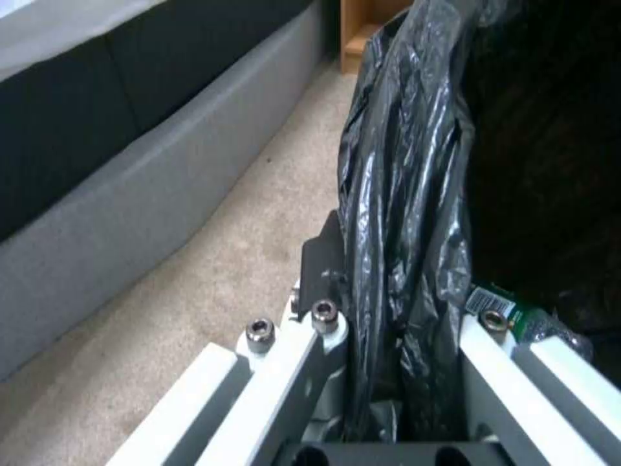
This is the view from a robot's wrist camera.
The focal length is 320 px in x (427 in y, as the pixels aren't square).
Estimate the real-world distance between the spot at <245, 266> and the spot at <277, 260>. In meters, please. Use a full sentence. The 3D distance between the spot at <245, 266> and the spot at <277, 260> comes to 0.061 meters.
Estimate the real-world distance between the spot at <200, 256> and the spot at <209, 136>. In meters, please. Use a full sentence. The 3D distance between the spot at <200, 256> and the spot at <209, 136> comes to 0.174 meters.
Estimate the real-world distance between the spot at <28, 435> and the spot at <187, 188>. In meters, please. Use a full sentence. The 3D distance between the spot at <28, 435> and the spot at <187, 188> comes to 0.350 meters.
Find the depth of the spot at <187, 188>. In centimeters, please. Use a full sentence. The range from the camera to the spot at <187, 188> is 59.1 centimeters.
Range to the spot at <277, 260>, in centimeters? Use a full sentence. The spot at <277, 260> is at a depth of 60.0 centimeters.
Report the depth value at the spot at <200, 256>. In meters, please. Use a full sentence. The range from the camera to the spot at <200, 256> is 0.605 meters.
